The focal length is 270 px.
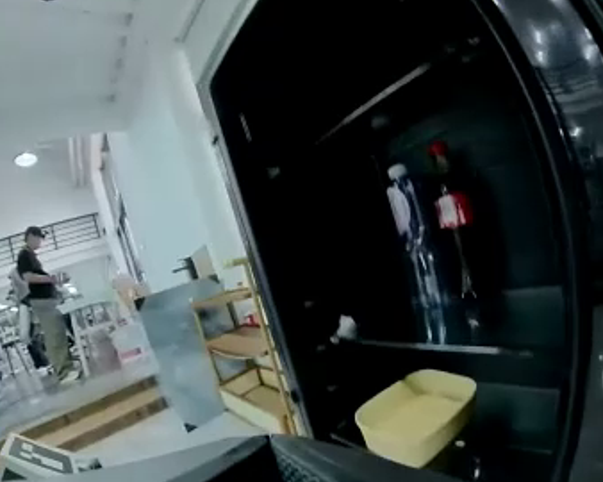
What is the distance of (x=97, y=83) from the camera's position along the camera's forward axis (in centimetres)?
196.9

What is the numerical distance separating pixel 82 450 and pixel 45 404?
0.749 metres

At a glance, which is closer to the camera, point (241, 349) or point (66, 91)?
point (241, 349)

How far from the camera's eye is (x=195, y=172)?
5.231ft

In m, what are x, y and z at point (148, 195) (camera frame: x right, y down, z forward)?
(-1.351, -0.457, 2.252)

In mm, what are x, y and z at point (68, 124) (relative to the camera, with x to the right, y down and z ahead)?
(-2081, -1208, 1981)

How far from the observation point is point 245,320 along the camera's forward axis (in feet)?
4.895

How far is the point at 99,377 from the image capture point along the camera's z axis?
1768 millimetres

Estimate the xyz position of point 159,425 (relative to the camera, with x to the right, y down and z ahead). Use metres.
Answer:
(-0.860, 1.090, 1.245)

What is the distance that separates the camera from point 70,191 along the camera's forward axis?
526.2 centimetres

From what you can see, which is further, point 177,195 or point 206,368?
point 177,195

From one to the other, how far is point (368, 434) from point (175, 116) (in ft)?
6.245

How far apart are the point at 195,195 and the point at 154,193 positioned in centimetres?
84.6

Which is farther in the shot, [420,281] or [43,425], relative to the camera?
[43,425]

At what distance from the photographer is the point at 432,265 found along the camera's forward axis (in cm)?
41.3

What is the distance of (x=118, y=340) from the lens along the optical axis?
177.3 cm

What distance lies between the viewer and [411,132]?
1.555 ft

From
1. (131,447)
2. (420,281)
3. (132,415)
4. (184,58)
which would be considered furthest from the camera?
(184,58)

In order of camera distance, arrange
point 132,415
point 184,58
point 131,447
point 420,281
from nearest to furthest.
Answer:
point 420,281 → point 131,447 → point 132,415 → point 184,58

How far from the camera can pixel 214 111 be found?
0.380 m

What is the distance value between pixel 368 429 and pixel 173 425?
152.0 cm

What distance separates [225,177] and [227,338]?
1145mm

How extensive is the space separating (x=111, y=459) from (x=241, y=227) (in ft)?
5.220
